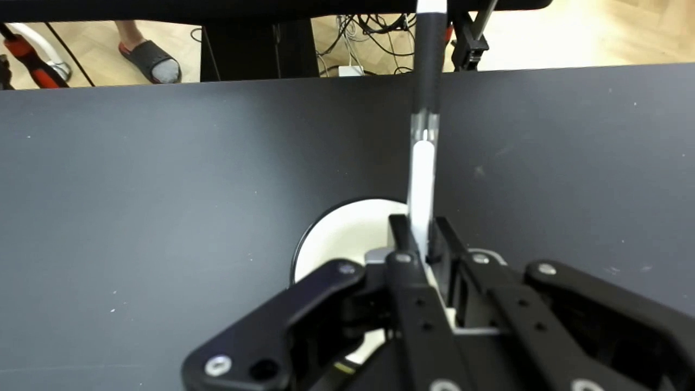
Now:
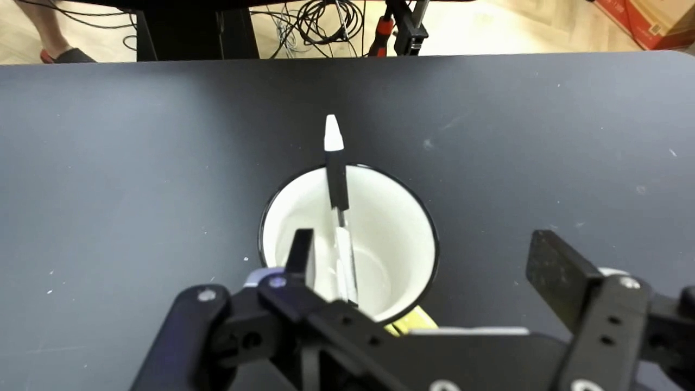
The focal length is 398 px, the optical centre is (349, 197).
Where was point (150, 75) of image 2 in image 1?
[208, 96]
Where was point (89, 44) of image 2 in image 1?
[160, 36]
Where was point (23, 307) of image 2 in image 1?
[91, 323]
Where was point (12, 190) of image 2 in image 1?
[85, 210]
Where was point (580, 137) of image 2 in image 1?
[655, 166]
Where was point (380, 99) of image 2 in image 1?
hidden
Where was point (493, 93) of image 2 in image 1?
[557, 114]
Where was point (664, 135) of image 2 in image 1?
out of view
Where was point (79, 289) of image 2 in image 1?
[138, 309]
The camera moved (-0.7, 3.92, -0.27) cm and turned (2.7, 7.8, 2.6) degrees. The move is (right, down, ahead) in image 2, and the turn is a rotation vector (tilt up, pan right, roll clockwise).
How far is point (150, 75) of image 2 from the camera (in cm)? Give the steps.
Same point in image 1: (208, 96)
Lens distortion: small
Without the rotation = (208, 96) rotated by (-2.7, -7.8, -2.6) degrees = (141, 118)
Disparity in y = 118 - 75 = 43 px
Pixels from centre = 118 - 197 = -79 px
Depth = (focal length × move down - pixels from centre × move ahead) / disparity = (398 × 3.92 - (-79) × (-0.27)) / 43 = (1560.16 - 21.33) / 43 = 1538.83 / 43 = 35.8 cm
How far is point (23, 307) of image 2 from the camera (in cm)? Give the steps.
Same point in image 1: (91, 323)
Lens distortion: small
Without the rotation = (91, 323) rotated by (-2.7, -7.8, -2.6) degrees = (8, 373)
Disparity in y = 373 - 307 = 66 px
Pixels from centre = 373 - 197 = 176 px
Depth = (focal length × move down - pixels from centre × move ahead) / disparity = (398 × 3.92 - 176 × (-0.27)) / 66 = (1560.16 - (-47.52)) / 66 = 1607.68 / 66 = 24.4 cm
